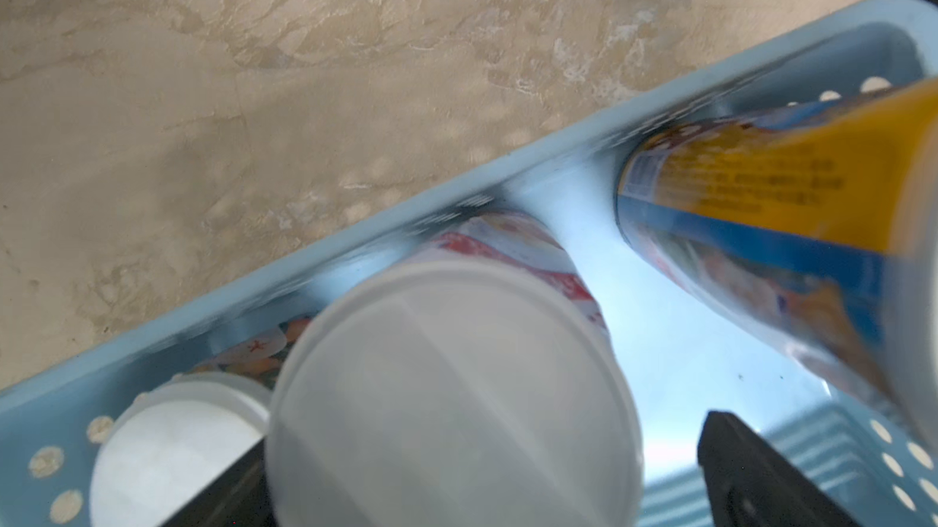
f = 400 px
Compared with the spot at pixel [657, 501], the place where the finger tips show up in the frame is higher.
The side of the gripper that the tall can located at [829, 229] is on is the right.
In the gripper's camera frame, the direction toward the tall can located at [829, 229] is up.
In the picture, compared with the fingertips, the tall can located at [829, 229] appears higher.
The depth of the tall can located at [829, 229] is 6.3 centimeters.
